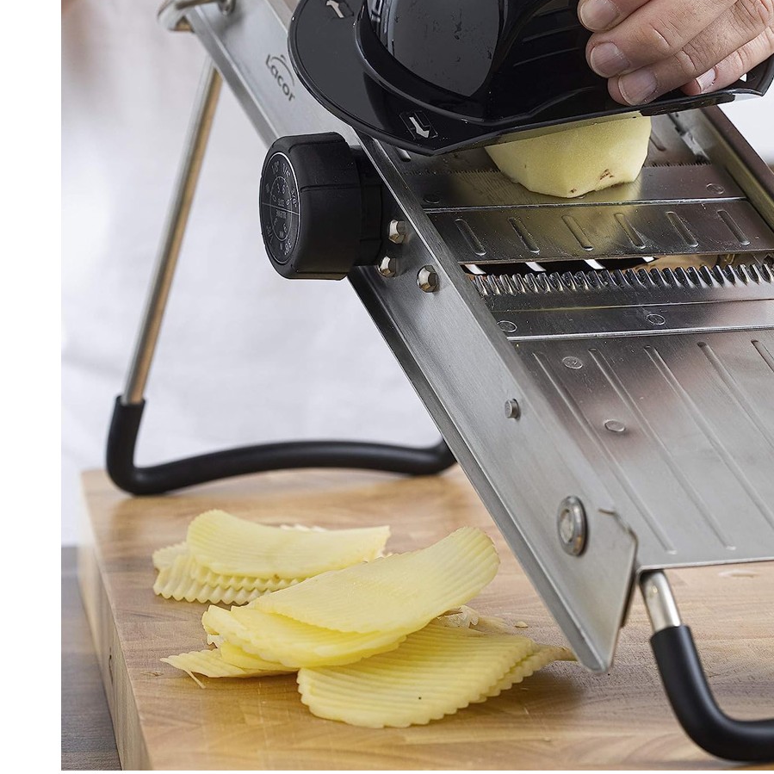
### how far away is the crinkle cut potato slice seen at 393,588 from the potato seen at 575,156
Answer in centimetres.
12.2 centimeters

